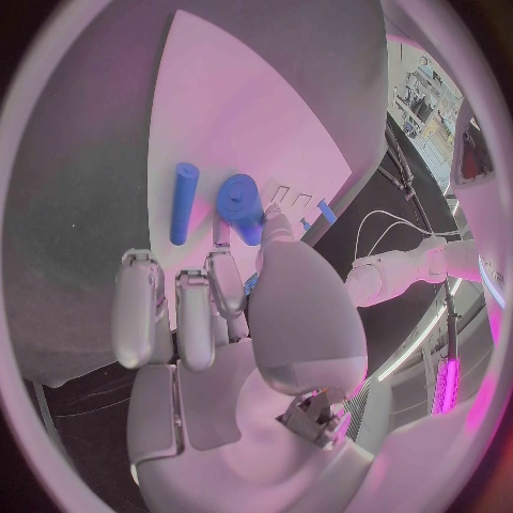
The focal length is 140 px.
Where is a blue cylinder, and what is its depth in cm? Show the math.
Location: (183, 202)
Opposite edges: (179, 245), (188, 163)
Size in pixels = √((188 - 179)² + (245 - 163)²) = 82 px
Physical size ≈ 4.8 cm
Distance = focal length · physical size / size in pixels = 140 · 4.8 / 82 = 8.2 cm
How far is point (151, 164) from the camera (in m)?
0.063
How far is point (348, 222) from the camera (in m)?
0.627
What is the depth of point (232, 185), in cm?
10.2
